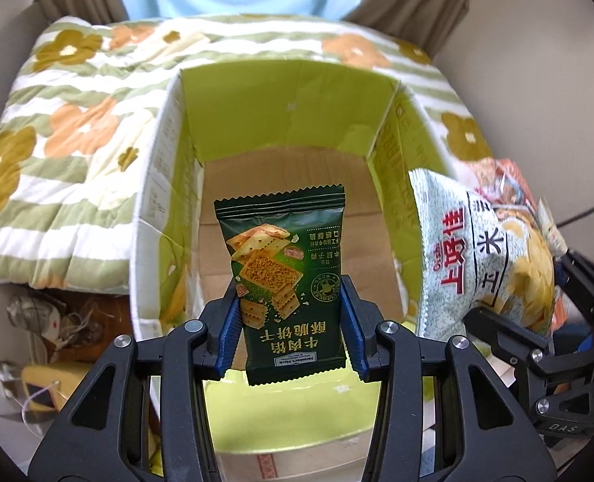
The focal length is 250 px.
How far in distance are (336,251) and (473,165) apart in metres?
0.559

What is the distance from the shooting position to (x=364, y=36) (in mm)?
823

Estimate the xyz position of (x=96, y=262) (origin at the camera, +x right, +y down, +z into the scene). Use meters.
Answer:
(-0.432, 0.058, 0.404)

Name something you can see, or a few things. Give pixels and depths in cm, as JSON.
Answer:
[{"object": "dark green cracker packet", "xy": [284, 278], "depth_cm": 10.4}, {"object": "open green carton", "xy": [288, 94], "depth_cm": 25.3}]

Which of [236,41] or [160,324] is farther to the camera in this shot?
[236,41]

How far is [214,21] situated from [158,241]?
983 mm

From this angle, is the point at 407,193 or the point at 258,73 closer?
the point at 258,73

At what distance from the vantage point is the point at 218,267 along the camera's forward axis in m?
0.264

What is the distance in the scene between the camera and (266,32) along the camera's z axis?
0.675 metres

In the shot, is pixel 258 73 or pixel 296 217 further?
pixel 258 73

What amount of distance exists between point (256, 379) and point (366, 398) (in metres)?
0.125

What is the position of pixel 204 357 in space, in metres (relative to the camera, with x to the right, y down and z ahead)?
(-0.030, 0.039, 0.070)

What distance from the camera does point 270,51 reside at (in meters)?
0.653

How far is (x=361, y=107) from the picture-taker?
0.914ft

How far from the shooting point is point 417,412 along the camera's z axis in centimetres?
4.5

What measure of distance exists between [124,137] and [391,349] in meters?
0.725

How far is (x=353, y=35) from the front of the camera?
796 mm

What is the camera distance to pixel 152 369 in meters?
0.065
